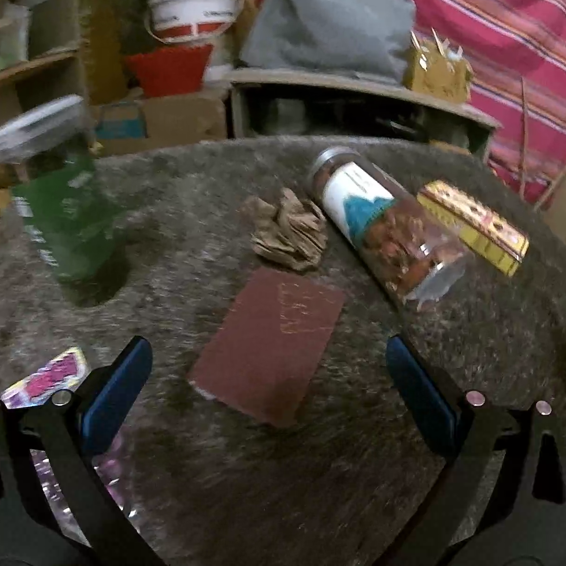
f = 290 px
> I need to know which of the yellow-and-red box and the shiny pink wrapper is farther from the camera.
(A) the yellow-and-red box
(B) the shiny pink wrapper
(A)
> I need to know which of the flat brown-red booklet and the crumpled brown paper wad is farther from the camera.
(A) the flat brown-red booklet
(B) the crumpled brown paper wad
(B)
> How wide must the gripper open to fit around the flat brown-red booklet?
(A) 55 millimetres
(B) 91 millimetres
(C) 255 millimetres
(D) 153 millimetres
(A)
